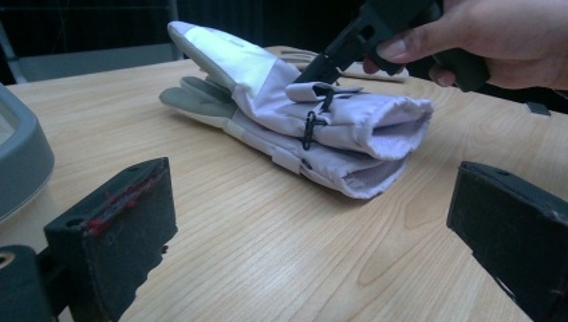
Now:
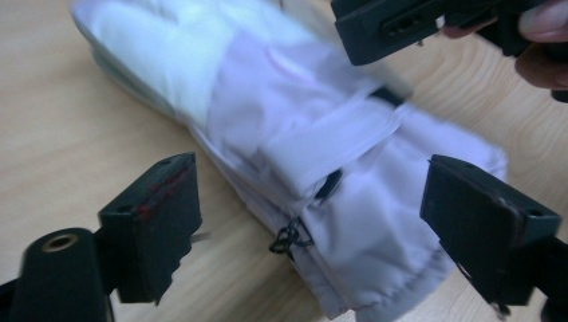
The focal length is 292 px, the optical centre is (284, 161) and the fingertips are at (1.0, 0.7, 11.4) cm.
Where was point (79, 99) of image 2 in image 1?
[150, 127]
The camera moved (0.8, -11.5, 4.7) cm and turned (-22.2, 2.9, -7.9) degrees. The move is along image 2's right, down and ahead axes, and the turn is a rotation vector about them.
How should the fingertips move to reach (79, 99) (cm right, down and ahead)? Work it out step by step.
In image 1: (150, 127)
Lens distortion: small
With the camera's turn undone = (150, 127) rotated by (22.2, -2.9, 7.9) degrees = (125, -27)
Shift in y = -27 - 99 = -126 px
Pixels from centre = -27 - 161 = -188 px
Depth = (focal length · move down - pixels from centre · move ahead) / shift = (292 · (-11.5) - (-188) · 4.7) / (-126) = (-3358 - (-883.6)) / (-126) = -2474.4 / (-126) = 19.6 cm
Right of the camera ≈ -13.9 cm
Down from the camera ≈ -4.2 cm
From the fingertips = (right, down, depth) - fingertips = (-13.9, -4.2, 19.6) - (1.0, 0.7, 11.4) = (-14.9, -4.9, 8.2) cm
Would the fingertips close on that exact spot? no
